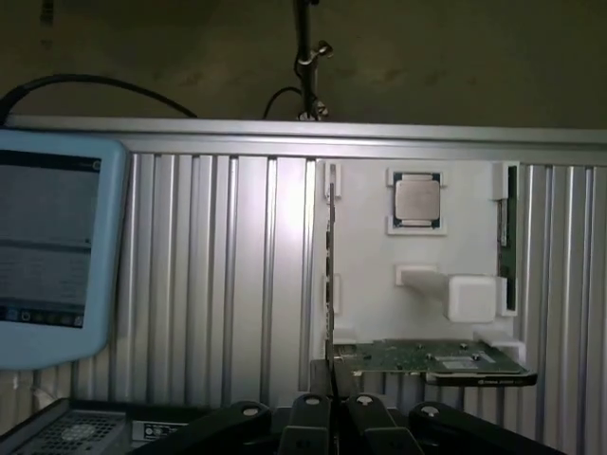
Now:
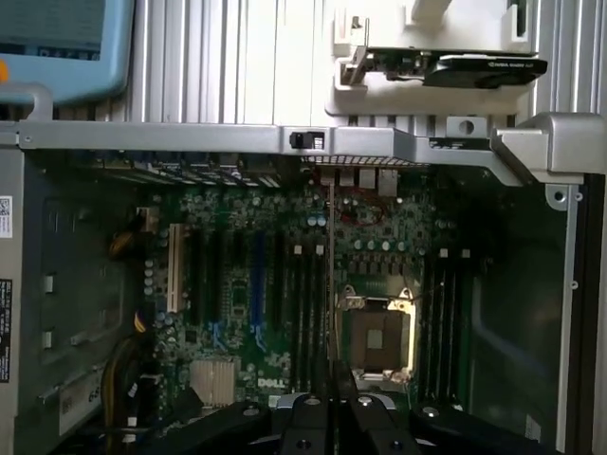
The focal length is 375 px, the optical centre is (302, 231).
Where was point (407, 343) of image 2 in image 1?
out of view
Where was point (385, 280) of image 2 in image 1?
out of view
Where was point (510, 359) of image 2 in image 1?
out of view
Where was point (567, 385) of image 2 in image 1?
out of view
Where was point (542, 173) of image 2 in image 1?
out of view
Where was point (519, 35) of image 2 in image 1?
[509, 308]
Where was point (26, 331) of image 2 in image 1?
out of view
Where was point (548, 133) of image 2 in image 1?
out of view
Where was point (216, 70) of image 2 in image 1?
[203, 318]
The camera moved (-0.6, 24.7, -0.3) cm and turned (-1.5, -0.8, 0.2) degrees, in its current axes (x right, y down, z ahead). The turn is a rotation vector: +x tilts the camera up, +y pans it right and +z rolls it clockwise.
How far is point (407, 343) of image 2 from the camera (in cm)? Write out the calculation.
Same point in image 1: out of view, so can't triangulate
Estimated depth ~ 36.6 cm
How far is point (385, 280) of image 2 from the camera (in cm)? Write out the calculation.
Same point in image 1: out of view, so can't triangulate
Estimated depth ~ 36.7 cm
